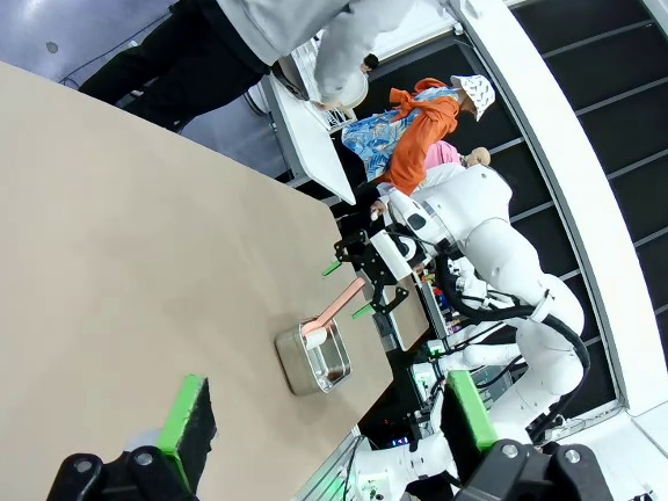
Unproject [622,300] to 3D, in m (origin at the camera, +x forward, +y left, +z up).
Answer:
(3.285, -2.700, -0.445)

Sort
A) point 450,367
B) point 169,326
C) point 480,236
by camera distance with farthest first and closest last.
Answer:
point 450,367 > point 480,236 > point 169,326

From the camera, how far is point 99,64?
1.75m

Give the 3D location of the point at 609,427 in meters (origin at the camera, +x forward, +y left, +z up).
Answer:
(3.208, -2.682, -1.675)

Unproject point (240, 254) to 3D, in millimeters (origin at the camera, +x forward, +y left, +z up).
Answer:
(692, 156, -6)

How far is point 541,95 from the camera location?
349.4 cm

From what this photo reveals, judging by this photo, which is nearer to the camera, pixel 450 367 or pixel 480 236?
pixel 480 236

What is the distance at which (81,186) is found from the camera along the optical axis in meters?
0.41

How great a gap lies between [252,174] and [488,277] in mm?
520

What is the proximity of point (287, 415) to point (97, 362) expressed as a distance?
34.5cm

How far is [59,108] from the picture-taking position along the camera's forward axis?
407mm

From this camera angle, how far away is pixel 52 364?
0.30 meters

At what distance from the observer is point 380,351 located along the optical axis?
123.8 centimetres

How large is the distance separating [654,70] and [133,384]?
187.23 inches

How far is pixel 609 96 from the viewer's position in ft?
10.69

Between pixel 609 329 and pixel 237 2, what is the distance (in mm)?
3969

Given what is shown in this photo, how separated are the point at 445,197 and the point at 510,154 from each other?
3.59 m

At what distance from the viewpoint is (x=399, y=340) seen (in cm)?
205.3

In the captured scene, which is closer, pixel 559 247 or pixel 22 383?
pixel 22 383

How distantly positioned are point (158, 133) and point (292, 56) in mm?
1164

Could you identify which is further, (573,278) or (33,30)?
(573,278)

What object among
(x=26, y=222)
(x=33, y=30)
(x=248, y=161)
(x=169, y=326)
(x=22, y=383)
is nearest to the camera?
(x=22, y=383)

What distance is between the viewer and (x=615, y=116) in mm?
3247
